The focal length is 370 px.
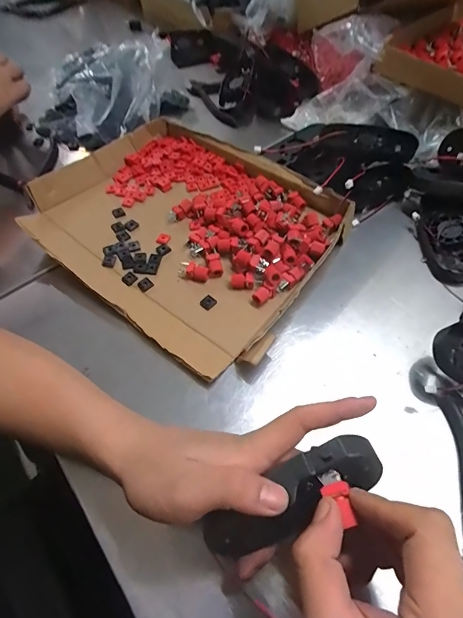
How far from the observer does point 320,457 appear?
21.0 centimetres

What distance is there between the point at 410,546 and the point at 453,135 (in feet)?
1.39

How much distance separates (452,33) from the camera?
1.731 feet

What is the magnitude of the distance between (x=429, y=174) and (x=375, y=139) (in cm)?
8.0

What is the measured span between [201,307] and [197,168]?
0.725 feet

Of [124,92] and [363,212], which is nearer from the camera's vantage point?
[363,212]

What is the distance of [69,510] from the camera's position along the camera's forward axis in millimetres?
523

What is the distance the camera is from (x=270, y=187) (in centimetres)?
45.0

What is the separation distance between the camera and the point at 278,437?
0.740ft

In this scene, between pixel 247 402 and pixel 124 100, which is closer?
pixel 247 402

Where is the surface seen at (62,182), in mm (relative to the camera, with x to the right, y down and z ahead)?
(-208, -156, 452)

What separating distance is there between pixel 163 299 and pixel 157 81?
36.9cm

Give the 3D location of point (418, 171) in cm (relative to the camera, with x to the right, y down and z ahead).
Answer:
(22.0, -16.2, 43.2)

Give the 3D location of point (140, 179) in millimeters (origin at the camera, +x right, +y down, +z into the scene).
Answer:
(-122, -173, 491)

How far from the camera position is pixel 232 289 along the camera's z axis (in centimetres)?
38.9

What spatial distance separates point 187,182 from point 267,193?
11.6 centimetres

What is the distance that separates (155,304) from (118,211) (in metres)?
0.15

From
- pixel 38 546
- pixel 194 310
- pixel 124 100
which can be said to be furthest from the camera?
pixel 124 100

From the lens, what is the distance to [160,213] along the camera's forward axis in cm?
45.9

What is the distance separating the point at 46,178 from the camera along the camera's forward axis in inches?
17.23

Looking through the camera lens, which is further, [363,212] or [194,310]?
[363,212]

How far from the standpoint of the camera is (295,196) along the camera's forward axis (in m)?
0.44

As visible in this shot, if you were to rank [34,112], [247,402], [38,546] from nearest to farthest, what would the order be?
[247,402], [38,546], [34,112]
